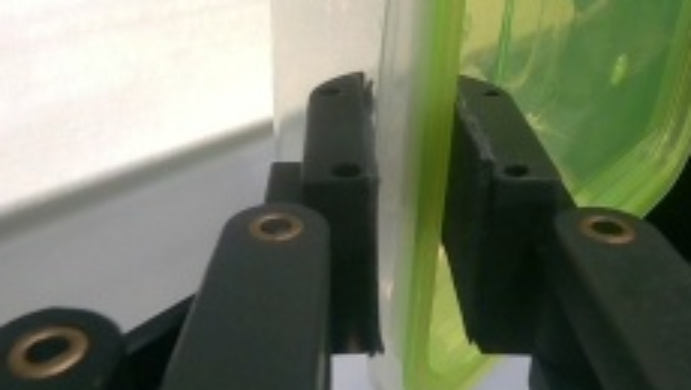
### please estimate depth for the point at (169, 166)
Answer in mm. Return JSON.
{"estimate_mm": 407}

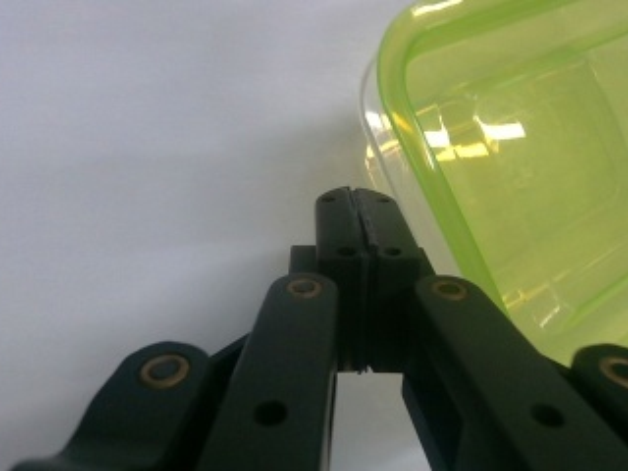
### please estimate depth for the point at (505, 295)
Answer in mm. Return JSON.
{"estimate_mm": 162}

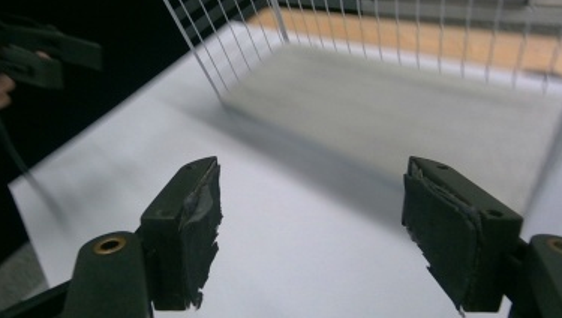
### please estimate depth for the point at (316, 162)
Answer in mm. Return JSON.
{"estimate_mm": 356}

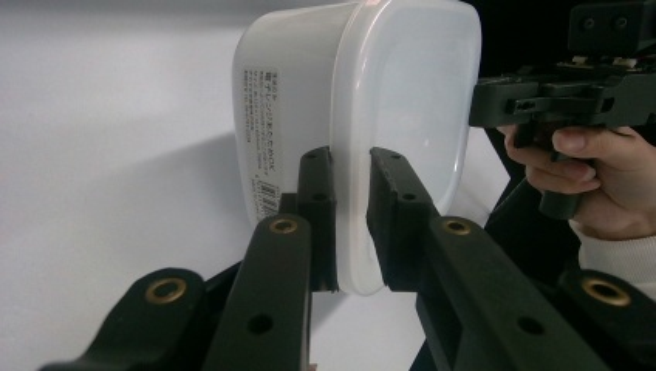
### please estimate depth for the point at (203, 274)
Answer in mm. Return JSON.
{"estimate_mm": 158}

